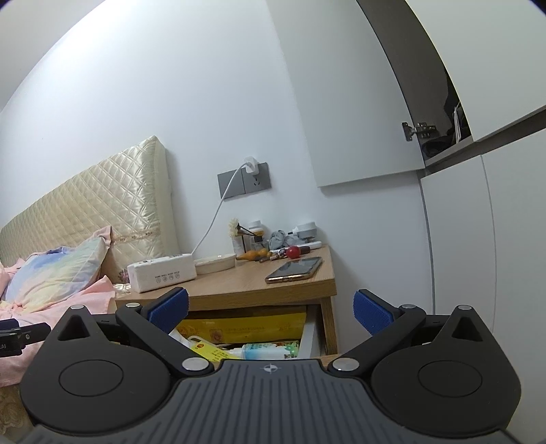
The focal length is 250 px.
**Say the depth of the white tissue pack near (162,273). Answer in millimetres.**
487

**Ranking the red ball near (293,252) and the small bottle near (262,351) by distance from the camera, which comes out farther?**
red ball

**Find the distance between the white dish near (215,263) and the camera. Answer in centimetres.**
60

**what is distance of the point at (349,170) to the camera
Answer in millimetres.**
736

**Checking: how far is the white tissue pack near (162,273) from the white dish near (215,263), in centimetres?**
15

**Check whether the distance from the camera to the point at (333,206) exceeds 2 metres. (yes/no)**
no

